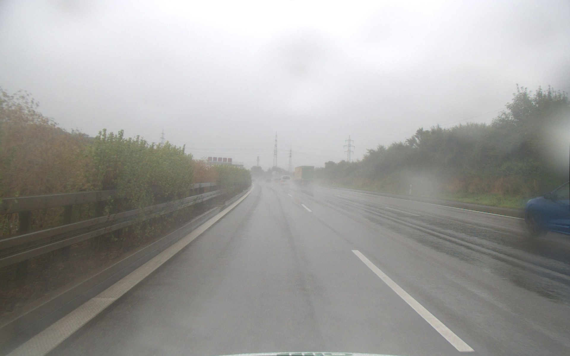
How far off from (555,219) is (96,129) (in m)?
11.2

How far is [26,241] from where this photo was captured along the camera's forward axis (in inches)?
225

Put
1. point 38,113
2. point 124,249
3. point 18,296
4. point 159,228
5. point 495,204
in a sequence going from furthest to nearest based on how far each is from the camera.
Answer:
point 495,204 → point 159,228 → point 124,249 → point 38,113 → point 18,296

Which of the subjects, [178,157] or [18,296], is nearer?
[18,296]

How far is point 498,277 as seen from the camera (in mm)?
7538

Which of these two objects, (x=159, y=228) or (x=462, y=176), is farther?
(x=462, y=176)

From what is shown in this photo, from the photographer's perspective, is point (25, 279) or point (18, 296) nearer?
point (18, 296)

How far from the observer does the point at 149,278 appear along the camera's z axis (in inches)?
284

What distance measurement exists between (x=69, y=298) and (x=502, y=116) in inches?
1727

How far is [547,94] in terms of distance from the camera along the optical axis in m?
36.1

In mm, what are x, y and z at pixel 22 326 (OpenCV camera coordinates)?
(-2528, 1365, 4540)

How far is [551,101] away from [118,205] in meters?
35.1

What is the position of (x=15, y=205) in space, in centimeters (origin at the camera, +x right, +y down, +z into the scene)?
(-326, 34, 570)

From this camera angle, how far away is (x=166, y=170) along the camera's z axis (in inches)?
464

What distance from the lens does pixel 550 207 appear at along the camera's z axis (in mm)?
12599

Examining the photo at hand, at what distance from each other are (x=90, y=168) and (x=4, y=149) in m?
3.78

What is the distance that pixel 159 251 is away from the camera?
9552 millimetres

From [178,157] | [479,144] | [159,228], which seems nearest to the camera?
[159,228]

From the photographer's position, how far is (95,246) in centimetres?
897

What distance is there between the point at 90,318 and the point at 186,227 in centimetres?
827

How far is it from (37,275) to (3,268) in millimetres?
1619

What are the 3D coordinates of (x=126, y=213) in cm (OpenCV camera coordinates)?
(-330, 73, 970)

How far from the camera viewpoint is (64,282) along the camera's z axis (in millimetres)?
6059
